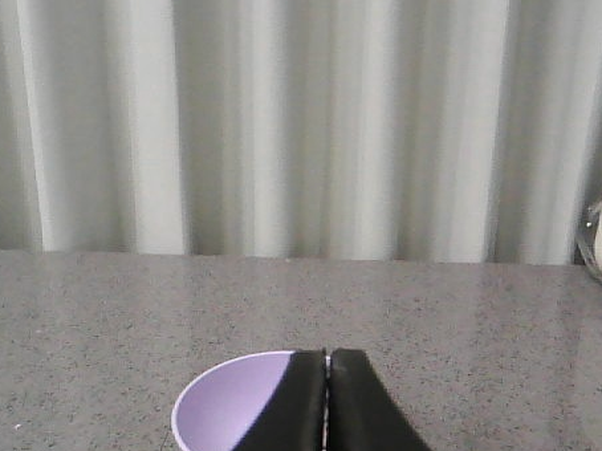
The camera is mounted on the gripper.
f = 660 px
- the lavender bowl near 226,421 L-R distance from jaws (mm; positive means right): -67
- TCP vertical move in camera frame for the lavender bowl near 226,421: down
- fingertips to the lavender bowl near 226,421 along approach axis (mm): 264
